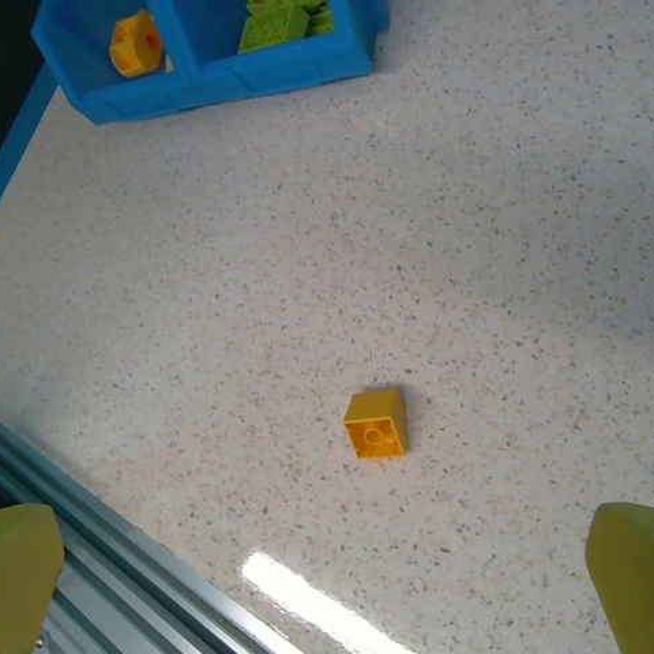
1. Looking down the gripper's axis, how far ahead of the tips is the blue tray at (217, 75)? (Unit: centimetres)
42.0 cm from the fingertips.
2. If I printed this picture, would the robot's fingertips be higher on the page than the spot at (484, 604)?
Yes.
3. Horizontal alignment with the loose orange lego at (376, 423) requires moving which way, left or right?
Right, that's it.
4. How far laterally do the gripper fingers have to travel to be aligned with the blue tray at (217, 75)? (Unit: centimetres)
About 8.4 cm to the left.
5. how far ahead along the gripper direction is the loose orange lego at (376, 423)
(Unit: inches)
8.0 in from the fingertips.
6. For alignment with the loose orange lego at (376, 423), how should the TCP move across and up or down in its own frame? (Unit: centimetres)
Move 3.6 cm to the right and 12.4 cm down.
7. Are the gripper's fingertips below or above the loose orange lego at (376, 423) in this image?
The gripper's fingertips appear below the loose orange lego at (376, 423) in the image.
